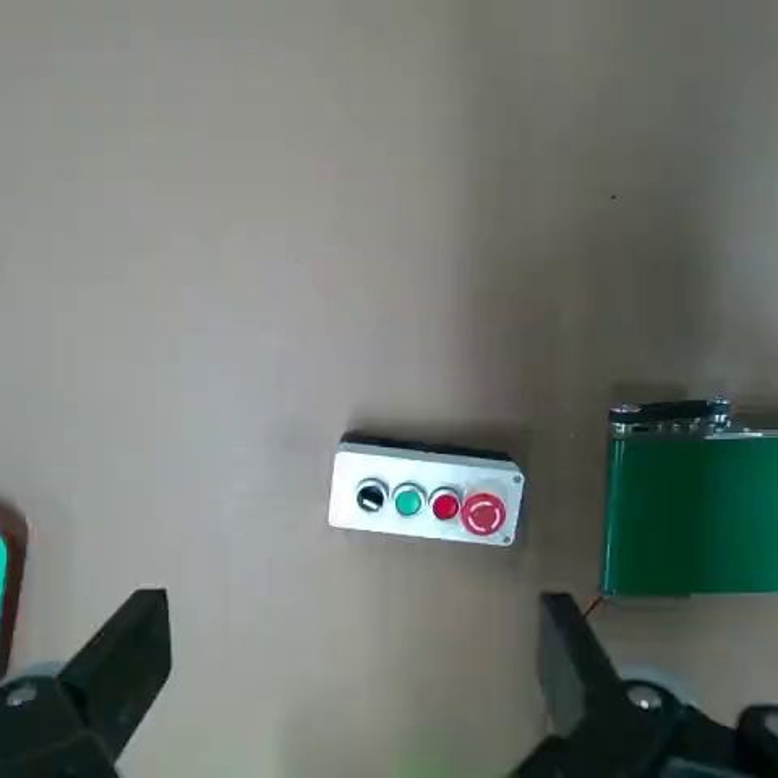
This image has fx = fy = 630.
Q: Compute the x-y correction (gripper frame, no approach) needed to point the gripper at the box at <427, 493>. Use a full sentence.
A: The gripper should go 0.033 m to the right and 0.085 m down.
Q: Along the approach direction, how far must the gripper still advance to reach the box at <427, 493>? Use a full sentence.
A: The remaining forward travel before the fingers are even with the box at <427, 493> is 0.396 m.
